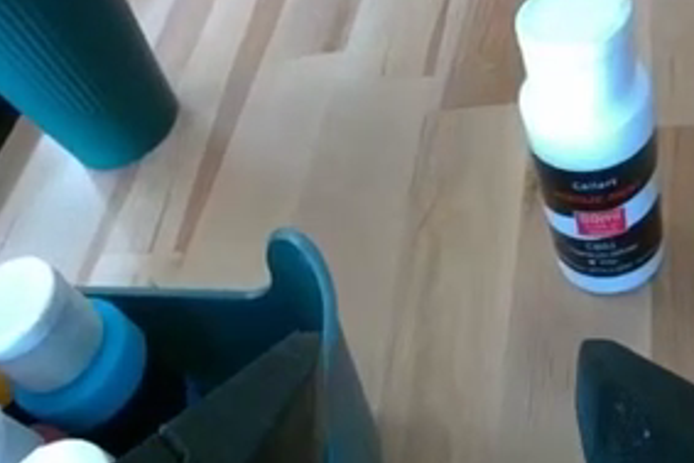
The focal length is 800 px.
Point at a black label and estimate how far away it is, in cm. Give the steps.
Position in the image: (592, 187)
Edge pixels: (552, 223), (658, 203)
Size in the image = √((658 − 552)² + (223 − 203)²) = 108 px
True size ≈ 3.0 cm
Depth = focal length × true size ÷ size in the image = 800 × 3.0 ÷ 108 = 22.2 cm
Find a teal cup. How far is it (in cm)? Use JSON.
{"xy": [60, 23], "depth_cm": 30.5}
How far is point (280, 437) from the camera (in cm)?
7.8
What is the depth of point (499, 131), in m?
0.309
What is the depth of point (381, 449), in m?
0.240
